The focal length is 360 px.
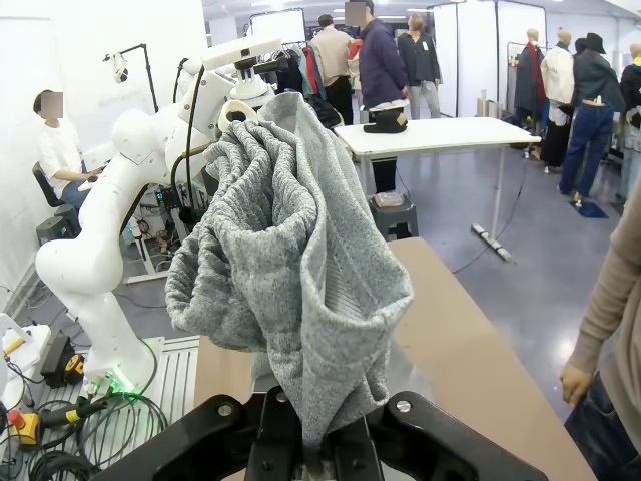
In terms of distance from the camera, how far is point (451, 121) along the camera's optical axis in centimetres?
221.7

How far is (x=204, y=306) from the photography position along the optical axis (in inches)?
3.98

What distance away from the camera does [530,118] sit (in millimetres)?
3640

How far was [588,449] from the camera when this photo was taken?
19.61 inches

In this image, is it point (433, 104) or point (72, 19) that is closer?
point (72, 19)

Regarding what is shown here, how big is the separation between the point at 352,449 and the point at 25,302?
3448 millimetres

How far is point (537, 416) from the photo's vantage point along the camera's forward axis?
47.7 cm

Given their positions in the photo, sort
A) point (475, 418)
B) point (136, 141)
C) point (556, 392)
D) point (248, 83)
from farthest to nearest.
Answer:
point (556, 392) > point (136, 141) > point (475, 418) > point (248, 83)

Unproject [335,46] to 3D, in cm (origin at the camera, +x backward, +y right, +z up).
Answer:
(-373.8, 15.3, 235.8)

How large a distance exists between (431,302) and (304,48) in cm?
401.0

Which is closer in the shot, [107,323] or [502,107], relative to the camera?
[107,323]

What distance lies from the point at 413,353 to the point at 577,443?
1.395 feet

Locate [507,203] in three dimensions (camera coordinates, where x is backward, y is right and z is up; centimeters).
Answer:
(-298.3, 167.8, 42.9)

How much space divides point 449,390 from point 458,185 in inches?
125.69

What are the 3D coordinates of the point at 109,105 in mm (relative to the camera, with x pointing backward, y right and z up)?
(-3230, -2282, 1567)

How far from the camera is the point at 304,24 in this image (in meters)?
5.250

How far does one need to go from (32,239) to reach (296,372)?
12.204ft

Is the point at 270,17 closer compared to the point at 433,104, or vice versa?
the point at 433,104

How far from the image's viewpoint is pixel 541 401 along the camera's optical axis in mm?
498

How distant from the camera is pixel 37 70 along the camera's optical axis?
2514mm

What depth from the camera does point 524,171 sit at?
11.809 feet

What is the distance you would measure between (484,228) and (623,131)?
1.870m

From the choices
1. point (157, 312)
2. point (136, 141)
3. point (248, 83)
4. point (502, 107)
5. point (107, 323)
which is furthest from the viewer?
point (502, 107)
